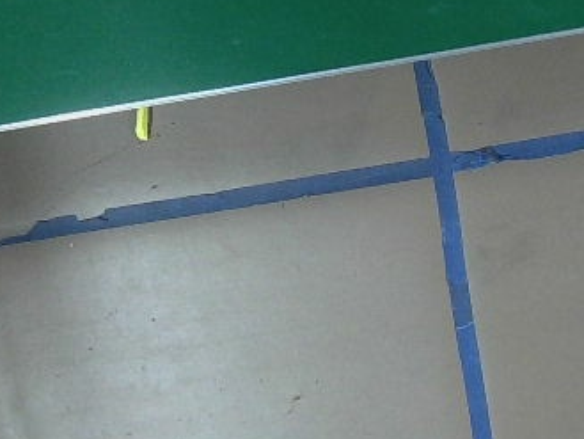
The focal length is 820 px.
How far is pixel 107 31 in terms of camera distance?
0.360 m

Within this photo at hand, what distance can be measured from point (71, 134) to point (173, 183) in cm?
5.8

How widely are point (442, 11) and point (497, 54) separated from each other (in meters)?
0.080

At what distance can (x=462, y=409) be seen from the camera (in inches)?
17.01

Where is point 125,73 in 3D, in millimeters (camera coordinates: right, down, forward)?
(-70, -62, 360)

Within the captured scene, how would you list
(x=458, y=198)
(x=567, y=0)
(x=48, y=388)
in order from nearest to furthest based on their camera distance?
(x=567, y=0), (x=458, y=198), (x=48, y=388)

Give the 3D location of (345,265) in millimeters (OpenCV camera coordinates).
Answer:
(28, 24, 431)

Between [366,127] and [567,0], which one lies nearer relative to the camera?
[567,0]

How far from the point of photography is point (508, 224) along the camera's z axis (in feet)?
1.360

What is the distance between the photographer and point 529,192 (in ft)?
1.347

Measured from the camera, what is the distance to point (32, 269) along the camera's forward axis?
45.9 cm

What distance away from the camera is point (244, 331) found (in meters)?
0.445

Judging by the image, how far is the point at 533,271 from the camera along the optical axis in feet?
1.364

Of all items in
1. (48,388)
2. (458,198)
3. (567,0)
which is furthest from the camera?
(48,388)

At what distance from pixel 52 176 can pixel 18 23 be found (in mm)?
104

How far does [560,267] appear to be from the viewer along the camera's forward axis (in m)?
0.413

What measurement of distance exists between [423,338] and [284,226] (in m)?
0.094

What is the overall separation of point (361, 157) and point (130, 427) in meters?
0.195

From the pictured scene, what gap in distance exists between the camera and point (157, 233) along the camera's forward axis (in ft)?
1.460

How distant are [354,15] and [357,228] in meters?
0.124

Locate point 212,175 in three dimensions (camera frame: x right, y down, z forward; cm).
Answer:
(-4.1, -2.3, 43.6)

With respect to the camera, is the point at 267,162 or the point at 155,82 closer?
the point at 155,82

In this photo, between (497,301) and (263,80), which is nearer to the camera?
(263,80)
